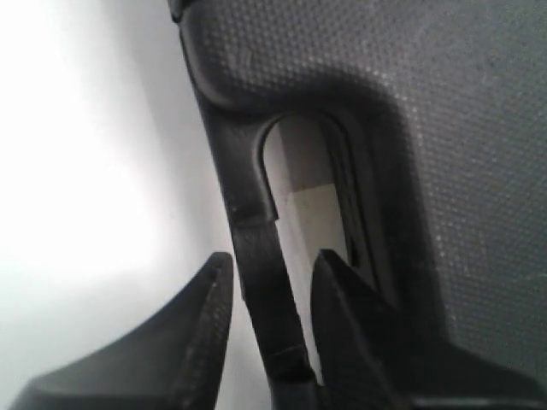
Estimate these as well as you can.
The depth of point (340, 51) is 0.101 metres.
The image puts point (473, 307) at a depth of 0.112 metres.
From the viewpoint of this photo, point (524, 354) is 0.115 metres away.
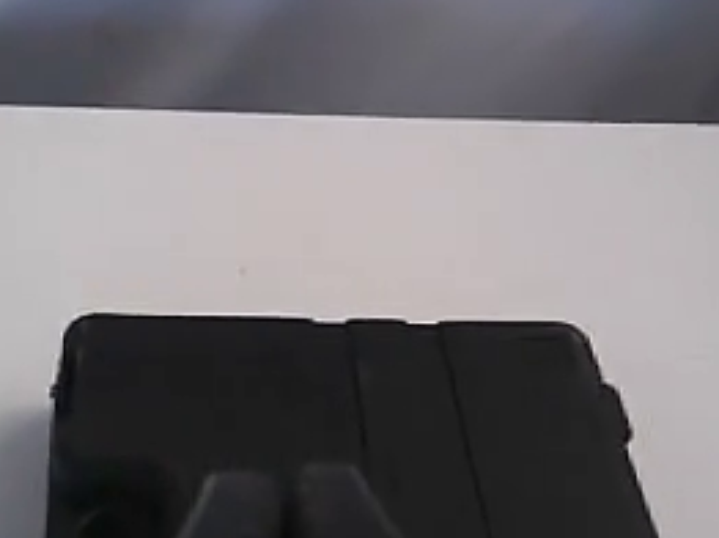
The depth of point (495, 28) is 0.947 metres.
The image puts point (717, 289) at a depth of 0.677 metres.
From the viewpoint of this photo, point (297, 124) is 0.743 metres away.
